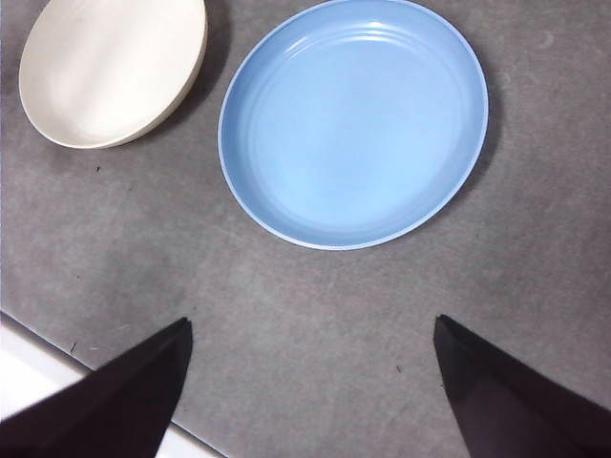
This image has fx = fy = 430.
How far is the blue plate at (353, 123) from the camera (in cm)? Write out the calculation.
Physical span: about 19.8 cm
Edges: (220, 124), (486, 124)
Apparent span = 486 - 220 = 266 px
Depth = focal length * physical span / apparent span = 430 * 19.8 / 266 = 32.0 cm
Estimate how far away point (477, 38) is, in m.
0.331
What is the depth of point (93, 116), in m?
0.408
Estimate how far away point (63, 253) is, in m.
0.389
